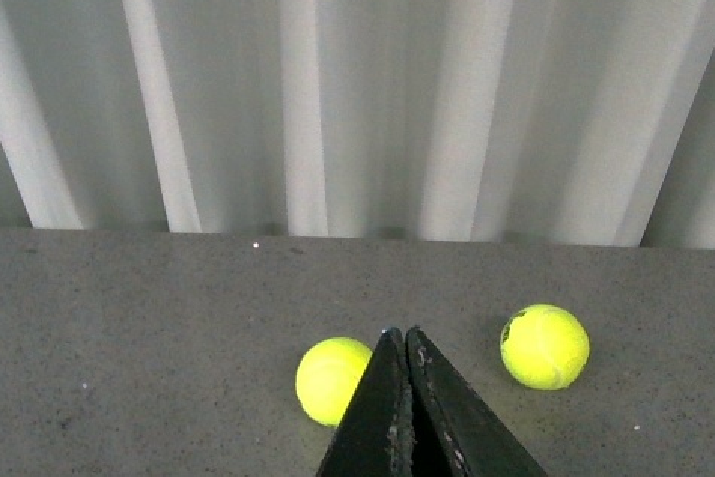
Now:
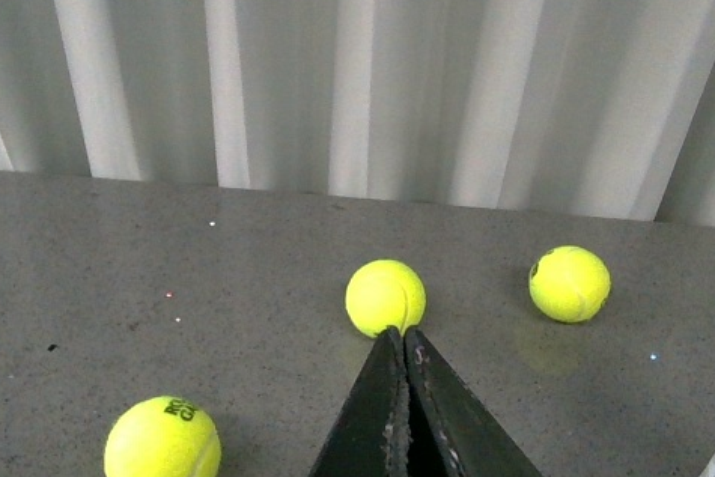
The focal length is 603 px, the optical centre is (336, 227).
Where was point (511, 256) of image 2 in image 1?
[483, 303]
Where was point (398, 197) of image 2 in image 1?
[362, 234]
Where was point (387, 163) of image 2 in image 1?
[348, 199]
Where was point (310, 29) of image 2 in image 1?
[252, 62]
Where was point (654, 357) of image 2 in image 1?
[638, 427]
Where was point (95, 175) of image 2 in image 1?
[34, 225]
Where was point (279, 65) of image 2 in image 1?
[221, 102]
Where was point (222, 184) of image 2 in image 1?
[172, 228]
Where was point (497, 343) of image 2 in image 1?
hidden
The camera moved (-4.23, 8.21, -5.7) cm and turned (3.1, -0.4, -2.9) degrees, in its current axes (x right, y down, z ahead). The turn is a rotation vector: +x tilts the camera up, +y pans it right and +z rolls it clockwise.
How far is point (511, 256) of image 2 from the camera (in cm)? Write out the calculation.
Same point in image 1: (483, 303)
Lens distortion: small
Without the rotation = (483, 303) rotated by (-3.1, 0.4, 2.9) degrees = (484, 344)
Disparity in y = 344 - 256 = 88 px
Pixels from centre = 344 - 227 = 117 px
Depth = (focal length × move down - pixels from centre × move ahead) / disparity = (603 × 8.21 - 117 × (-5.7)) / 88 = (4950.63 - (-666.9)) / 88 = 5617.53 / 88 = 63.8 cm
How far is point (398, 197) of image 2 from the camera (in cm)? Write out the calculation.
Same point in image 1: (362, 234)
Lens distortion: small
Without the rotation = (362, 234) rotated by (-3.1, 0.4, 2.9) degrees = (365, 268)
Disparity in y = 268 - 197 = 71 px
Pixels from centre = 268 - 227 = 41 px
Depth = (focal length × move down - pixels from centre × move ahead) / disparity = (603 × 8.21 - 41 × (-5.7)) / 71 = (4950.63 - (-233.7)) / 71 = 5184.33 / 71 = 73.0 cm
